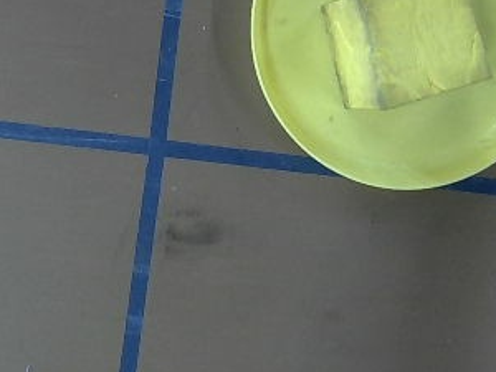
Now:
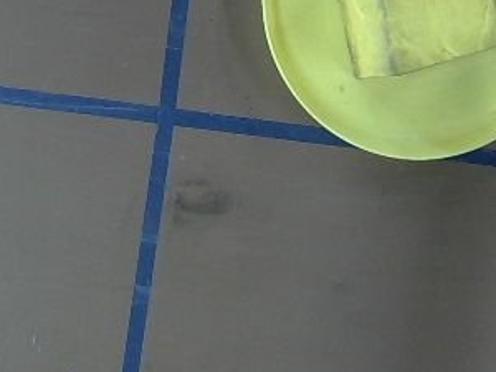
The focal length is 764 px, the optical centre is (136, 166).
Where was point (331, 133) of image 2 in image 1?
[320, 163]
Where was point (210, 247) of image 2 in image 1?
[202, 277]
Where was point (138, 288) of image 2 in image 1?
[130, 318]
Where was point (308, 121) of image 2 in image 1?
[296, 151]
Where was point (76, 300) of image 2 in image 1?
[69, 331]
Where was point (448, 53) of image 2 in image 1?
[436, 87]
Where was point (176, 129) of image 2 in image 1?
[166, 161]
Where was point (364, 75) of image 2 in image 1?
[353, 106]
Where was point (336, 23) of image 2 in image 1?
[325, 54]
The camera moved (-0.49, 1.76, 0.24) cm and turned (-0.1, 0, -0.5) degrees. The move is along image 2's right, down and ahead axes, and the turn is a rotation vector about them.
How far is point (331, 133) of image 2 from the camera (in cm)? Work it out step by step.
Same point in image 1: (320, 163)
Lens distortion: small
Corrected for the turn = (320, 163) rotated by (0.1, 0, 0.5) degrees = (320, 163)
Parallax in y = 163 − 133 = 30 px
Pixels from centre = 163 − 166 = -3 px
Depth = (focal length × move down − pixels from centre × move ahead) ÷ parallax = (764 × 1.76 − (-3) × 0.24) ÷ 30 = (1344.64 − (-0.72)) ÷ 30 = 1345.36 ÷ 30 = 44.8 cm
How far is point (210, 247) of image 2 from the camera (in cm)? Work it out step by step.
Same point in image 1: (202, 277)
Lens distortion: small
Corrected for the turn = (202, 277) rotated by (0.1, 0, 0.5) degrees = (201, 276)
Parallax in y = 276 − 247 = 29 px
Pixels from centre = 276 − 166 = 110 px
Depth = (focal length × move down − pixels from centre × move ahead) ÷ parallax = (764 × 1.76 − 110 × 0.24) ÷ 29 = (1344.64 − 26.4) ÷ 29 = 1318.24 ÷ 29 = 45.5 cm
